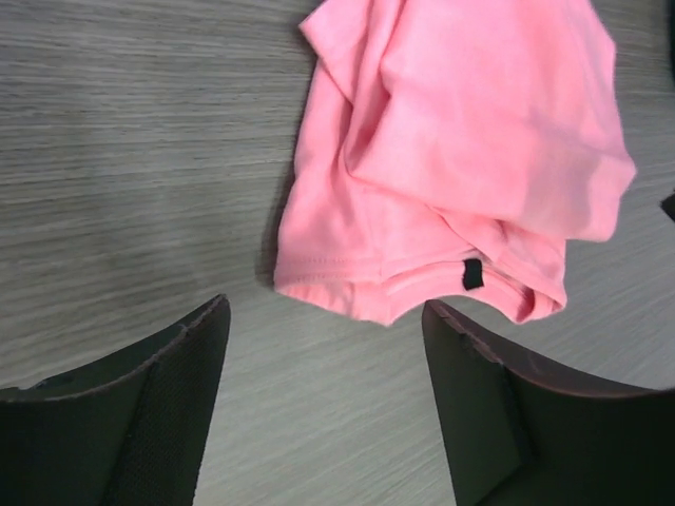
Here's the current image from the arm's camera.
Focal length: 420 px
How far away does the surface at (415, 335) sit from the point where this was shot?
A) 25.5 cm B) 40.1 cm
A
Which is farther from the spot the photo was taken from, the surface at (141, 343) or the surface at (203, 92)?
A) the surface at (141, 343) B) the surface at (203, 92)
B
What's the as-the-crow-flies distance from the surface at (415, 335) to the surface at (203, 92)?
A) 17.8 cm B) 11.1 cm C) 6.9 cm
A
Distance between the surface at (350, 246) and the surface at (141, 343) please
A) 16.0 cm B) 11.3 cm
B
Which has the larger depth value, the surface at (429, 143) or the surface at (56, 108)?
A) the surface at (56, 108) B) the surface at (429, 143)
B
Is the distance from the camera to the surface at (618, 387) smaller than the distance from the camera to the surface at (350, 246)?
A) Yes B) No
A
